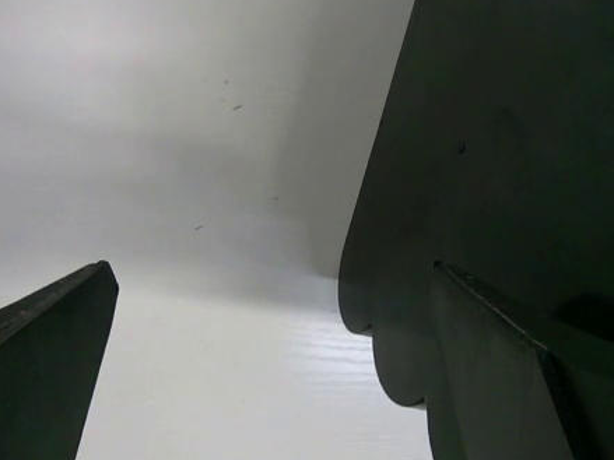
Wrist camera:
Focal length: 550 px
Is the separation between the spot at pixel (x=195, y=183) and the camera under 20 centimetres? Nope.
what is distance between the spot at pixel (x=197, y=417) and the spot at pixel (x=416, y=456) About 13.8 centimetres.
Of the spot at pixel (x=557, y=178) and the spot at pixel (x=151, y=344), which one is farther from the camera? The spot at pixel (x=151, y=344).
Tell me how far into the scene the spot at pixel (x=197, y=417) sits, measured from the camera. About 30.9 centimetres.
